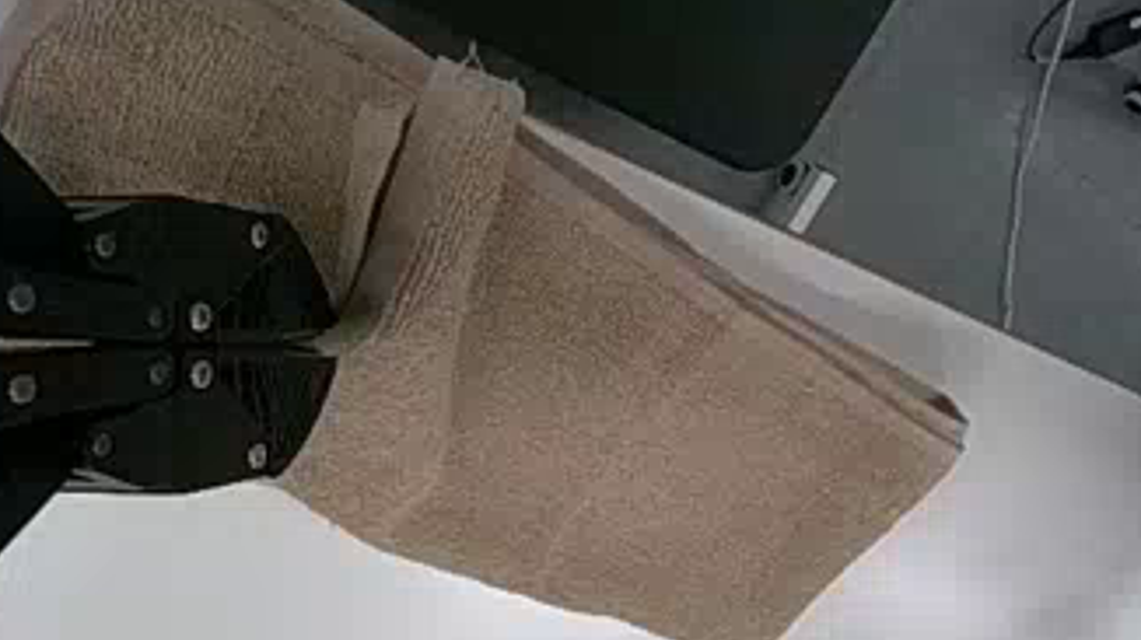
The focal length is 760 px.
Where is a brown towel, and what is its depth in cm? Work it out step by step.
Pixel: (607, 438)
Edges: (18, 10), (818, 593)
Size in the image = √((818 − 18)² + (593 − 10)²) = 990 px
True size ≈ 38.8 cm
Depth = focal length × true size ÷ size in the image = 760 × 38.8 ÷ 990 = 29.8 cm
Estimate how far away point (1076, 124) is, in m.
1.36
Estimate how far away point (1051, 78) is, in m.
1.29
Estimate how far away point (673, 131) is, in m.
0.79
